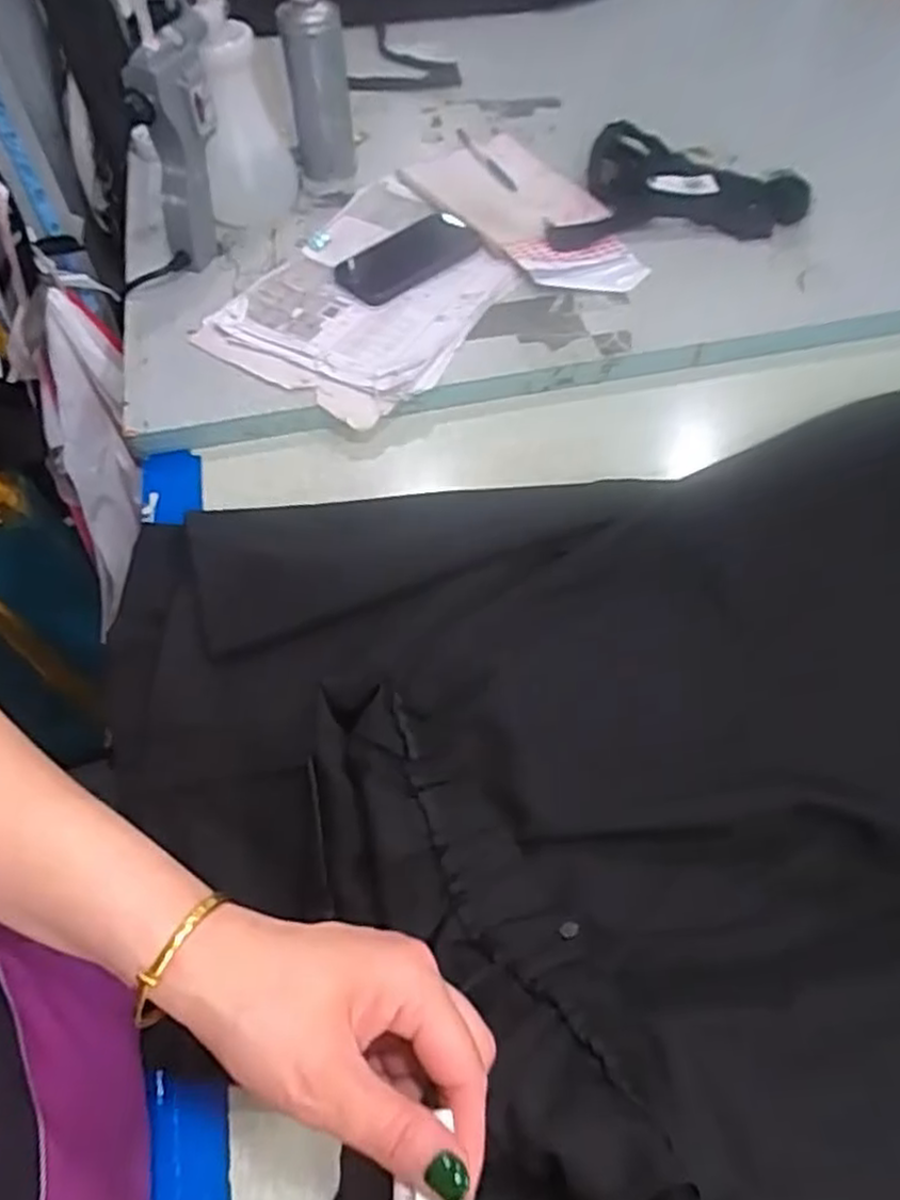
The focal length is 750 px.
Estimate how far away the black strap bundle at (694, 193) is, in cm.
83.2
